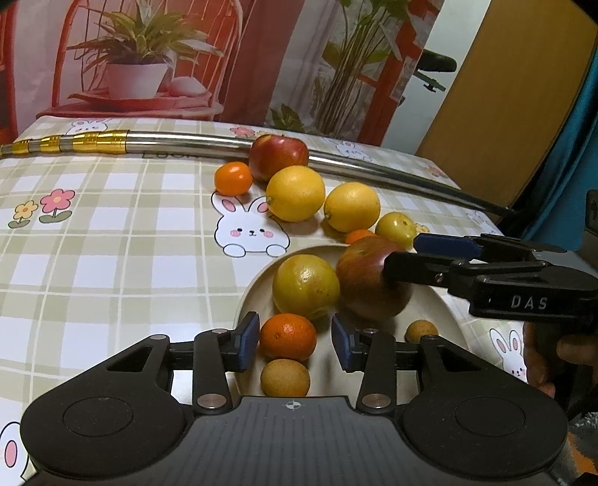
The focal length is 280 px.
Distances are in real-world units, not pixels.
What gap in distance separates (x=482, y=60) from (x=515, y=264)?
69.0 cm

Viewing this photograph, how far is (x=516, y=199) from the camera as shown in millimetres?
574

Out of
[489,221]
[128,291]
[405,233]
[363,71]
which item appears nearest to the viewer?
[128,291]

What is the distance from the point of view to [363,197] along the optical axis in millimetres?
274

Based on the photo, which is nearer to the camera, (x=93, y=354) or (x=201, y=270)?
(x=93, y=354)

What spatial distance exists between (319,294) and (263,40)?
1.947ft

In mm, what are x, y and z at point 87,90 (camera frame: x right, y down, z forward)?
(-452, -354, 406)

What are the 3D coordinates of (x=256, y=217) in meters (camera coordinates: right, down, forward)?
(-0.037, -0.035, 0.277)

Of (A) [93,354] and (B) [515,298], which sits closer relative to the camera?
(B) [515,298]

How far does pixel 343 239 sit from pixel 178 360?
233mm

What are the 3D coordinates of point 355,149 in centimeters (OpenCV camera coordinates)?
(12.1, -20.3, 51.7)

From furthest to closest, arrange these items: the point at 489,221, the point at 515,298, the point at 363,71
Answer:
the point at 363,71 > the point at 489,221 > the point at 515,298

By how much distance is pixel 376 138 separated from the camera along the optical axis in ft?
2.609

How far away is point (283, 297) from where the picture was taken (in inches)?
6.86

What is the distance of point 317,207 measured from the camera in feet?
0.888

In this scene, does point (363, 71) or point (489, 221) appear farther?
point (363, 71)

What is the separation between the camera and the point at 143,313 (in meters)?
0.170

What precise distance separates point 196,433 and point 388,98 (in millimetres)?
863

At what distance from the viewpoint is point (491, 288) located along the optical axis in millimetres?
109

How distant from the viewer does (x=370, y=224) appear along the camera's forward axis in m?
0.282

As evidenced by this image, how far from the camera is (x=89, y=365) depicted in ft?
0.428

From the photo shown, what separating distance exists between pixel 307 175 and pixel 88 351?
0.779ft

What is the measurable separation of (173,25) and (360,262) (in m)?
0.589
